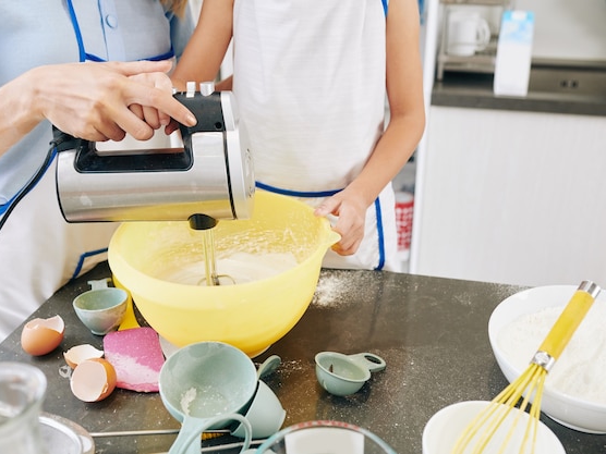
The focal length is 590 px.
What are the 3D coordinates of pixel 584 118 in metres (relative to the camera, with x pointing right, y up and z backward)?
(0.90, 0.35, -1.87)

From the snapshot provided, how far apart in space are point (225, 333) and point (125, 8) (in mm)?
628

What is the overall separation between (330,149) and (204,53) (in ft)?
1.05

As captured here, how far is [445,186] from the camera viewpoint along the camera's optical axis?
2.08 meters

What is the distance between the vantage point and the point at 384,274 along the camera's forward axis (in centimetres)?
105

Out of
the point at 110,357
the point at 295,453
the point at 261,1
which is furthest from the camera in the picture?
the point at 261,1

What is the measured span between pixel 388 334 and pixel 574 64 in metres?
1.81

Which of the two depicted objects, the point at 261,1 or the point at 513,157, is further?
the point at 513,157

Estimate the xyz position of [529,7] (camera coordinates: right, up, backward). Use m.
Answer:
(0.86, 0.84, -2.24)

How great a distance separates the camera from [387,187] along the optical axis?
129cm

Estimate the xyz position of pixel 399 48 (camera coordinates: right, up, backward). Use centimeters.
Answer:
(19, 35, -114)

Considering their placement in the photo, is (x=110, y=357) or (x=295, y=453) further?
(x=110, y=357)

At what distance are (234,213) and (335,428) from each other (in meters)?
0.30

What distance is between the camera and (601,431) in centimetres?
69

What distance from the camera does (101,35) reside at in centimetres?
101

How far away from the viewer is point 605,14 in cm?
221

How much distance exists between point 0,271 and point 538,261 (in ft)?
5.77

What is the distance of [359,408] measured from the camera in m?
0.75

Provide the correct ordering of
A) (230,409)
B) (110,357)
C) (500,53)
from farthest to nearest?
(500,53) > (110,357) > (230,409)

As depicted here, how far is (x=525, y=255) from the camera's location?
6.91 feet

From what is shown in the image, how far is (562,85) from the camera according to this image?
7.36 ft

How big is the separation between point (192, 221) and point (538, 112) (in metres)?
1.49
